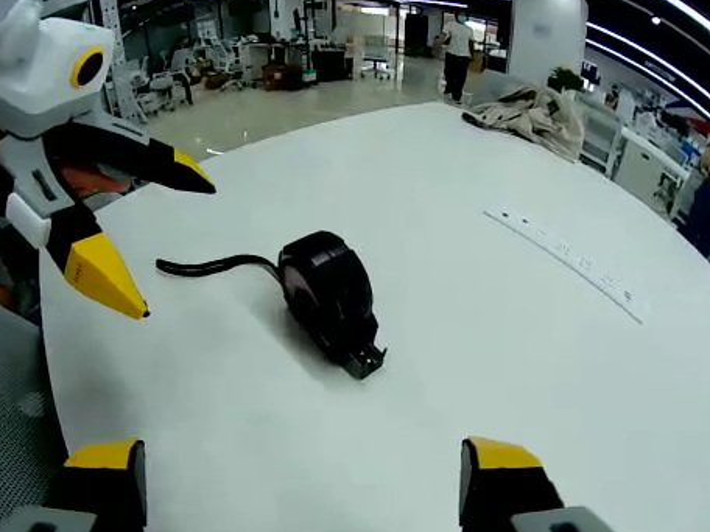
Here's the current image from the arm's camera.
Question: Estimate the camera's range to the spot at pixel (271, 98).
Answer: 367.0 cm.

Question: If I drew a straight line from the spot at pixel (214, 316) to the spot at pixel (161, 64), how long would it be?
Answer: 563.5 cm.

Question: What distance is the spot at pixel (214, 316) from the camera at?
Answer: 29.1 cm.

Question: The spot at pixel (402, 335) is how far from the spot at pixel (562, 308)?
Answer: 20.9 cm.

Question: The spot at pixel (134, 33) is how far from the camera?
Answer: 333.6 cm.

